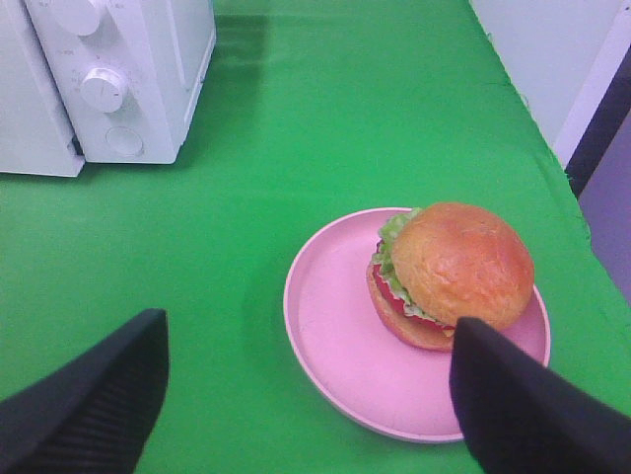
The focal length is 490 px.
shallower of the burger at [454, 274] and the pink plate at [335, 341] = The burger.
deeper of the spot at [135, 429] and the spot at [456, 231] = The spot at [456, 231].
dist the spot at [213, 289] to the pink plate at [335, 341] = 0.117 m.
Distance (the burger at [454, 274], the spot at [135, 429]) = 0.263 m.
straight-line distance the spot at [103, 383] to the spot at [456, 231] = 0.291 m.
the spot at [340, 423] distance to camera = 0.347 m.
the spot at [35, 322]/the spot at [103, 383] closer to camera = The spot at [103, 383].
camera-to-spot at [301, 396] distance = 0.359 m.
